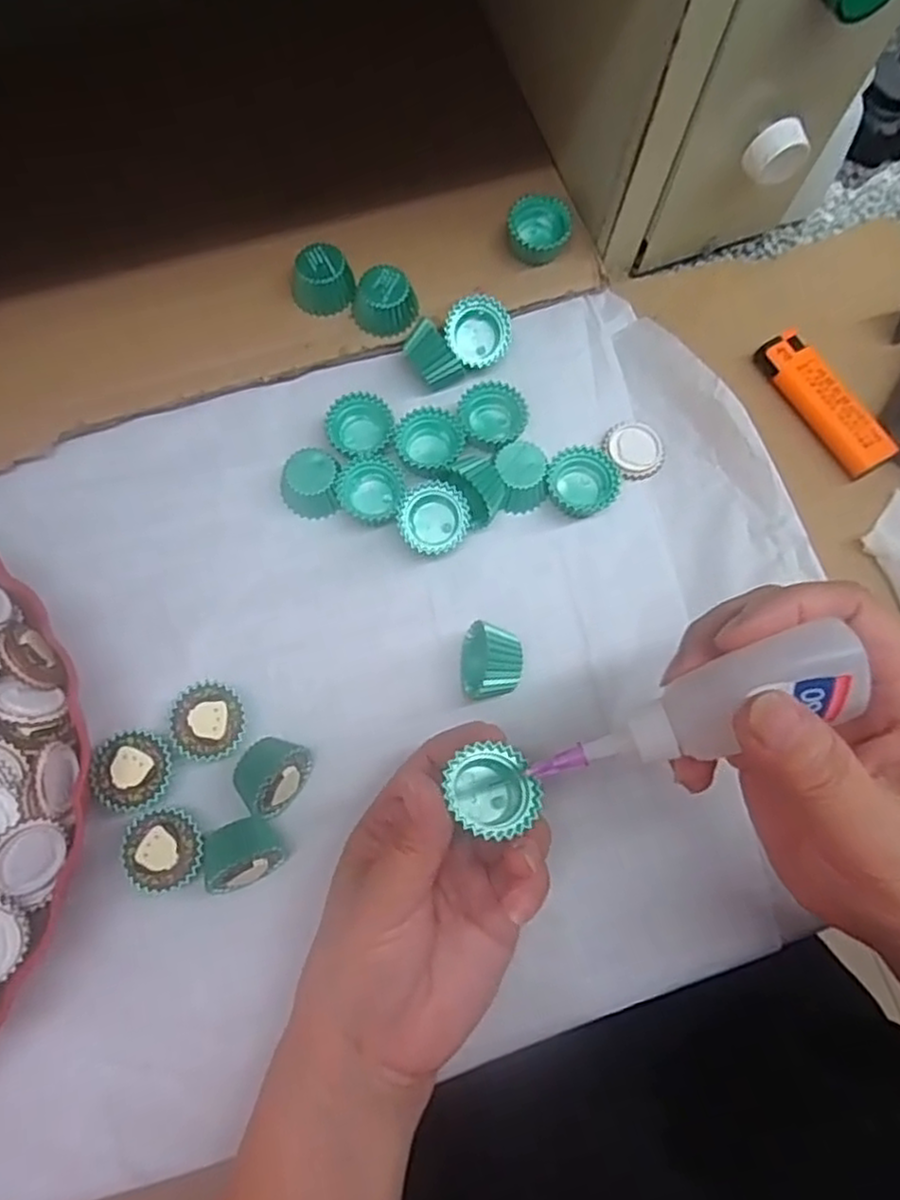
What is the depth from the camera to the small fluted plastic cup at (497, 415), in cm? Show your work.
Opposite edges: (457, 415), (529, 415)
Physical size across the view ≈ 3.5 cm
Size in pixels = 529 - 457 = 72 px
Focal length ≈ 710 px
Distance from the camera = focal length * physical size / size in pixels = 710 * 3.5 / 72 = 34.5 cm
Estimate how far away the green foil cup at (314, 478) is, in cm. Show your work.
Opposite edges: (310, 447), (310, 518)
Physical size across the view ≈ 3.4 cm
Size in pixels = 518 - 447 = 71 px
Distance from the camera = focal length * physical size / size in pixels = 710 * 3.4 / 71 = 34.0 cm
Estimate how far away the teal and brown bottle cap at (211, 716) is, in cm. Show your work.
Opposite edges: (207, 681), (207, 760)
Physical size across the view ≈ 3.4 cm
Size in pixels = 760 - 681 = 79 px
Distance from the camera = focal length * physical size / size in pixels = 710 * 3.4 / 79 = 30.6 cm
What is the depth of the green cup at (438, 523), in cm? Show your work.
Opposite edges: (434, 480), (434, 557)
Physical size across the view ≈ 3.6 cm
Size in pixels = 557 - 480 = 77 px
Distance from the camera = focal length * physical size / size in pixels = 710 * 3.6 / 77 = 33.2 cm
